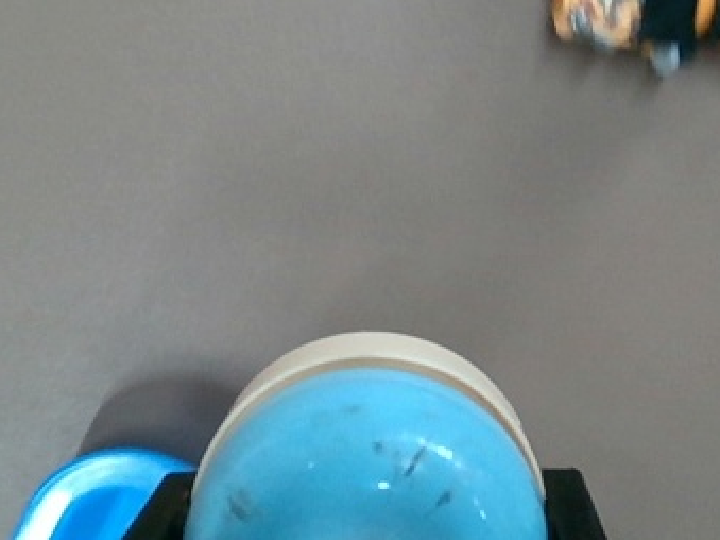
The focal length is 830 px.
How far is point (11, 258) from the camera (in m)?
0.280
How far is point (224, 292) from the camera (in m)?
0.285
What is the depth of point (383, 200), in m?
0.281
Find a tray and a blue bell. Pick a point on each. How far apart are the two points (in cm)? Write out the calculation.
Tray: pixel (79, 509), depth ≈ 26.9 cm
Blue bell: pixel (370, 509), depth ≈ 11.7 cm
Offset in the image plane ≈ 12.0 cm
Depth offset = 26.9 - 11.7 = 15.2 cm
Straight-line distance = sqrt(offset in the image plane^2 + depth offset^2) = sqrt(12.0^2 + 15.2^2) = 19.4 cm
